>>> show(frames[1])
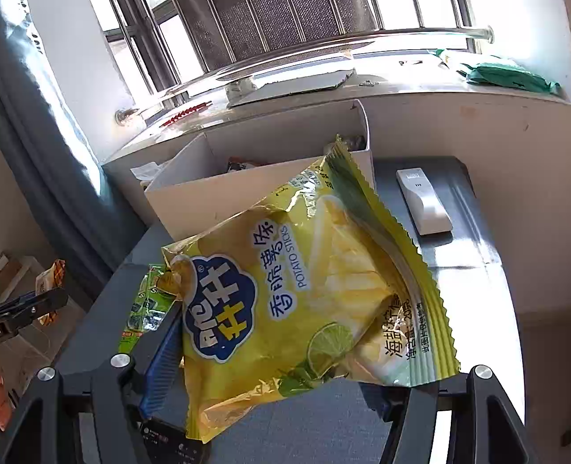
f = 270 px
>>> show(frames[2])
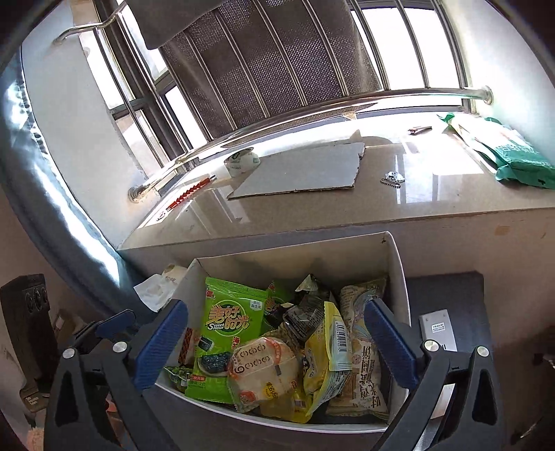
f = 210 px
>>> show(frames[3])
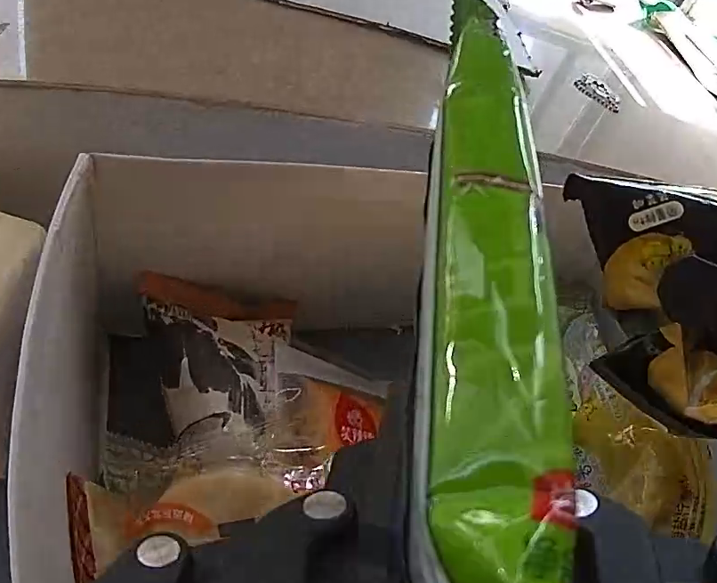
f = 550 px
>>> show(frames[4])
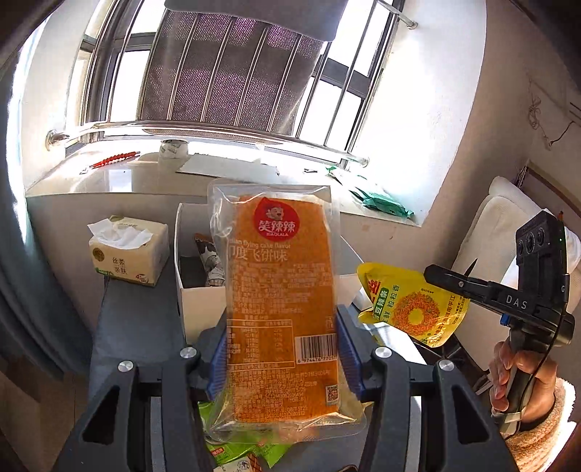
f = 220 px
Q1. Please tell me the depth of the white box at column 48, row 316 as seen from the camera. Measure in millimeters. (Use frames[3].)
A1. 150 mm

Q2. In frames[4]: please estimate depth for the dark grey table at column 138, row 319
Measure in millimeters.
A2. 276 mm

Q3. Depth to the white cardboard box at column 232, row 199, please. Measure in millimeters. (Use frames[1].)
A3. 306 mm

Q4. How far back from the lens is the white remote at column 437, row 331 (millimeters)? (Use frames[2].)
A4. 194 mm

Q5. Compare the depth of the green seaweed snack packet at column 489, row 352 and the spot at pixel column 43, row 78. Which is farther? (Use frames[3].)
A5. The spot at pixel column 43, row 78

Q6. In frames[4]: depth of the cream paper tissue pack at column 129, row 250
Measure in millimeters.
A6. 287 mm

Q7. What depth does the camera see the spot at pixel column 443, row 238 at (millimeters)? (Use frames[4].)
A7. 792 mm

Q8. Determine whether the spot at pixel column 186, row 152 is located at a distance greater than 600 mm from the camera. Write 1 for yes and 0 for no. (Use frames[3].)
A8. 0

